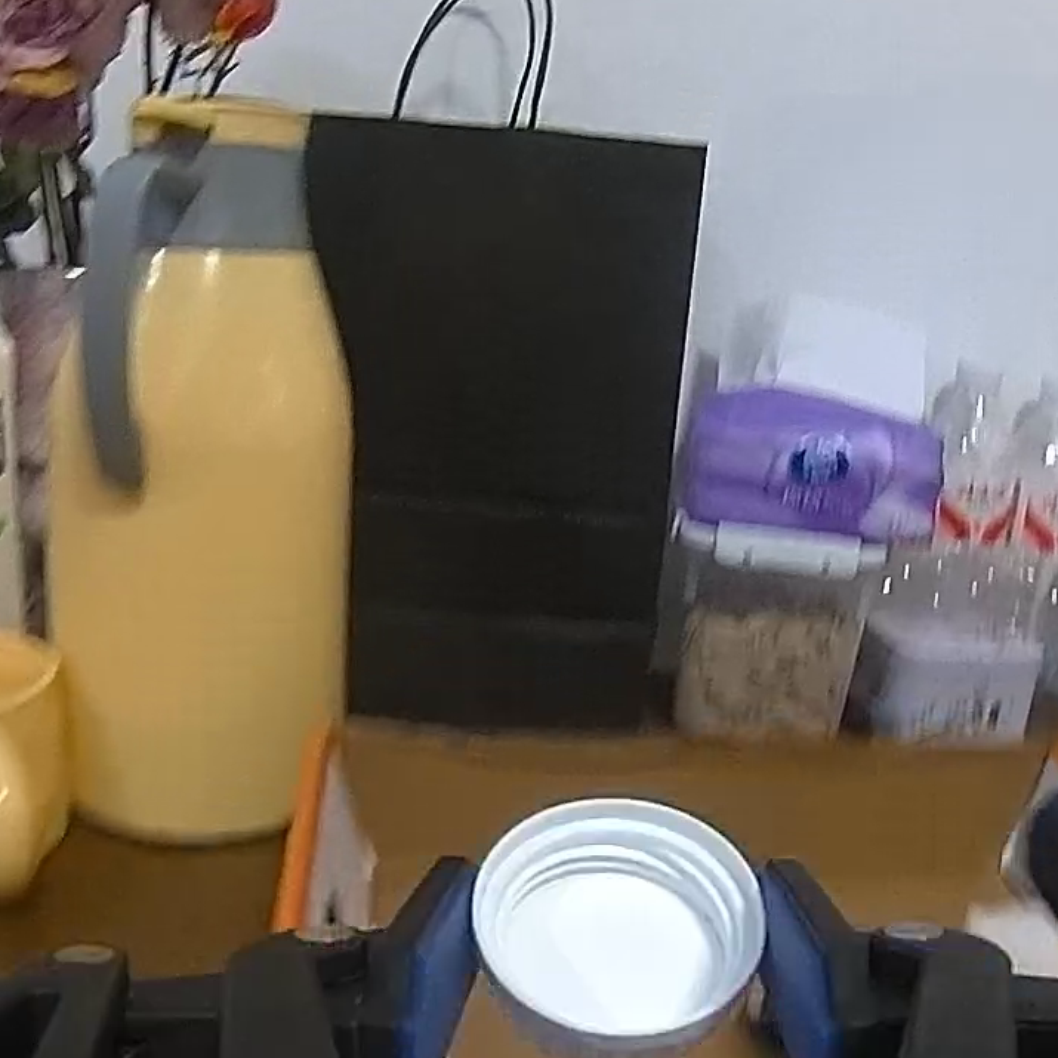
**Question:** Is it wrong to say that the yellow jug sits right of the white screw lid from the camera's point of view?
**Answer:** yes

**Question:** Splitting the image with a vertical line between the yellow jug and the white screw lid, is the white screw lid in the right or left part?
**Answer:** right

